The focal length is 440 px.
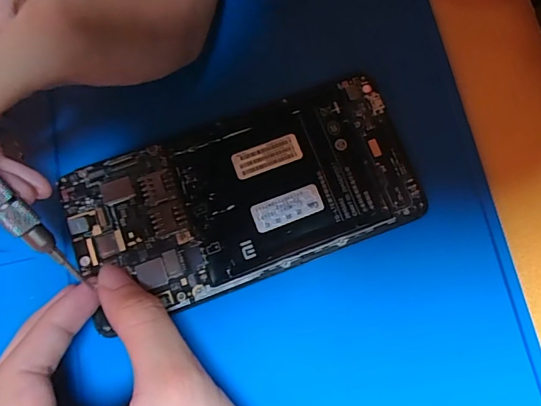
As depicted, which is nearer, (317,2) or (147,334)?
(147,334)

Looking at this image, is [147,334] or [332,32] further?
[332,32]

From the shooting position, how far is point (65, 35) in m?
0.13

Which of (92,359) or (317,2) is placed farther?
(317,2)

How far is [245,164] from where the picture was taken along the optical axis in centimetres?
19.6

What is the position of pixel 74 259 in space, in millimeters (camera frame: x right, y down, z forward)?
(-81, 23, 188)

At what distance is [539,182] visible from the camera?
190mm

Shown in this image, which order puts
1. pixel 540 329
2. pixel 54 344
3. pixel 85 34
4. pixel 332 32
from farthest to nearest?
pixel 332 32 → pixel 540 329 → pixel 54 344 → pixel 85 34

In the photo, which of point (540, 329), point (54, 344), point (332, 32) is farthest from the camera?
point (332, 32)

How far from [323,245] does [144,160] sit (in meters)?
0.09

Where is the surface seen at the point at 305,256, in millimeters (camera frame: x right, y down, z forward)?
(15, 23, 185)

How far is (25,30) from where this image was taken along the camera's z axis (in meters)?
0.13

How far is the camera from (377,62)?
208 millimetres

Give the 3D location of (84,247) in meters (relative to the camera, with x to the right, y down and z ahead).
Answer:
(-0.077, 0.018, 0.188)

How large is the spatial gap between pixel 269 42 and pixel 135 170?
91 mm

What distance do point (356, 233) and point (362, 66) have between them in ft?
0.27

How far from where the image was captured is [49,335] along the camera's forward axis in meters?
0.16

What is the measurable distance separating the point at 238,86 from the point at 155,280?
0.316 feet

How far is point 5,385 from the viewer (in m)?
0.14

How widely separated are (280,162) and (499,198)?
10.0 cm

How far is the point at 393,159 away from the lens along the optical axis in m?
0.19

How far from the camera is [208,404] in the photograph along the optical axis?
14.0 cm

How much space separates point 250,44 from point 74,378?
0.17 metres
